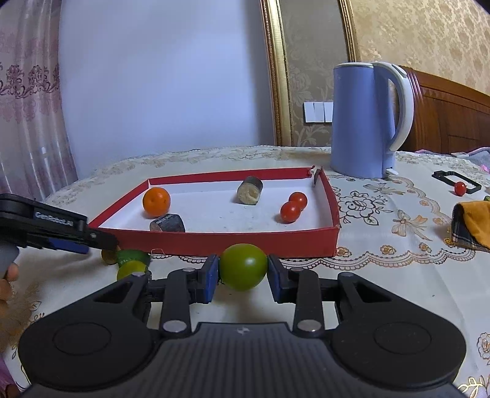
In image terms, the vertical direction the tray at (216, 221) must move to reach the blue kettle is up.
Pushing the green round fruit at (242, 263) to the tray at (216, 221) moves it, in depth from the camera, farther
Carrying the tray at (216, 221) to the blue kettle means a horizontal move to the right in the frame.
With the green round fruit at (242, 263) as reference, camera depth of the cherry tomato at (291, 209): farther.
the depth move for the blue kettle to reach the green round fruit at (242, 263), relative to the camera, is closer
